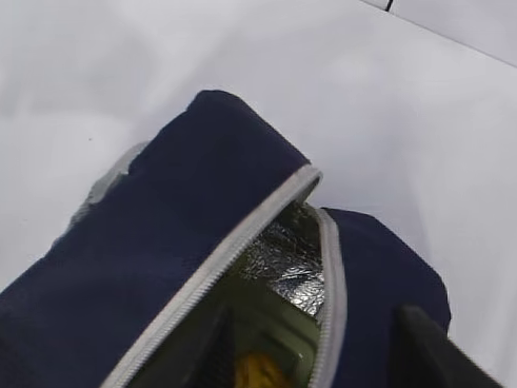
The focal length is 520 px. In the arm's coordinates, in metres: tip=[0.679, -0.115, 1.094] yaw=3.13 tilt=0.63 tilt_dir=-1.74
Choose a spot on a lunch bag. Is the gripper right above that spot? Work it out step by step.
Lunch bag: at (165, 231)
Where the gripper would land: (261, 339)
Gap right in the picture ≈ -0.042 m
Gap up in the picture ≈ 0.039 m
Picture right, in the arm's axes = (cos(yaw), sin(yaw)) = (cos(3.13), sin(3.13)) = (-1.000, 0.012)
Picture up, in the arm's axes = (-sin(yaw), cos(yaw)) = (-0.012, -1.000)
Move = gap right · picture right + gap up · picture up = -0.042 · (-1.000, 0.012) + 0.039 · (-0.012, -1.000) = (0.042, -0.040) m
Goal = tip + move = (0.679, -0.115) + (0.042, -0.040) = (0.721, -0.155) m
Distance to move = √(0.042² + (-0.040)²) = 0.058 m
Lined up (within 0.02 m)? 0.058 ≥ 0.02, so no
